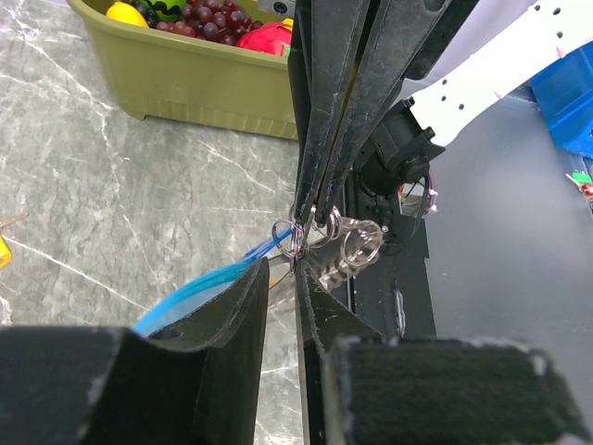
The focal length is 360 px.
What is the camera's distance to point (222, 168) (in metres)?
0.513

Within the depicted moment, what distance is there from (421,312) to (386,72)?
44.6 cm

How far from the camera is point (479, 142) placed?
68.3cm

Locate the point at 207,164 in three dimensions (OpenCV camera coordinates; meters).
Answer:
(-0.124, -0.084, 0.509)

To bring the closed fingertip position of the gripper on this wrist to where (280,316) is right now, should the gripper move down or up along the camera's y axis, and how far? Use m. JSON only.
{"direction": "down", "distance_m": 0.095}

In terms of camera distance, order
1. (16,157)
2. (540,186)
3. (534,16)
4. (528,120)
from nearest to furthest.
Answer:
(534,16) → (16,157) → (540,186) → (528,120)

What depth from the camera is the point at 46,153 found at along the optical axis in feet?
1.491

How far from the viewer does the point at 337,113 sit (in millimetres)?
112

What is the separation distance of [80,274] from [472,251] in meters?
0.544

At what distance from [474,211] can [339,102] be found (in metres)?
0.570

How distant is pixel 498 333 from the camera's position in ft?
1.692

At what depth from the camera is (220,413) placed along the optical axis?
66 mm

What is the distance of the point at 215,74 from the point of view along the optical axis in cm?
41.5

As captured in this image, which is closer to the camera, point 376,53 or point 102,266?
point 376,53

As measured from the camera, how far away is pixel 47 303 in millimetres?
384

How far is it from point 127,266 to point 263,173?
22.1 centimetres

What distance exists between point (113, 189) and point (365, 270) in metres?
0.347

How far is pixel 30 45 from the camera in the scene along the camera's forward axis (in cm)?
51.5

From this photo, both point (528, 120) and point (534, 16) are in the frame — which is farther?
point (528, 120)

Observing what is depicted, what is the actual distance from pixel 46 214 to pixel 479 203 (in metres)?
0.636

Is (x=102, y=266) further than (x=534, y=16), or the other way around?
(x=102, y=266)

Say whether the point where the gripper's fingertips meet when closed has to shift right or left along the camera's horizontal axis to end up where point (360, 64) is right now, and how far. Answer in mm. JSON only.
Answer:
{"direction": "right", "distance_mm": 25}

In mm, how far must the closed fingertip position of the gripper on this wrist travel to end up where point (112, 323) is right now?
324

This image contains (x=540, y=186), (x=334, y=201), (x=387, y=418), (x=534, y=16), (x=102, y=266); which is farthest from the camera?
(x=540, y=186)

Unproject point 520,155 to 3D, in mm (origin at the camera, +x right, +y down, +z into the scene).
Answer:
(438, -135, 700)

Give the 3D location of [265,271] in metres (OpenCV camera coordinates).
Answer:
(-0.011, 0.017, 0.134)

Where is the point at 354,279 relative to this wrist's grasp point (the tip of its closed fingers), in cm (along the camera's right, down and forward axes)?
(8.6, 5.6, 34.2)
